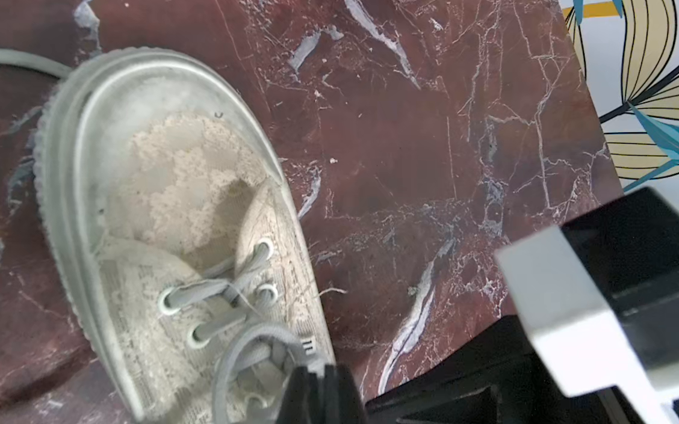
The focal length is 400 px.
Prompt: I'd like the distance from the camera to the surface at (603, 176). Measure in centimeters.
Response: 47.7 cm

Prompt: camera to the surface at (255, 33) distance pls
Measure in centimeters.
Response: 22.0 cm

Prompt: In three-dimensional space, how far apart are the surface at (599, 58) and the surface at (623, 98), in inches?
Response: 2.2 in

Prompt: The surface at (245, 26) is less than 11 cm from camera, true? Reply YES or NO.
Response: NO

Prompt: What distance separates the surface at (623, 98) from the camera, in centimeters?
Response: 51.6 cm

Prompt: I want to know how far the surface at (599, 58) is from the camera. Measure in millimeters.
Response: 510 mm

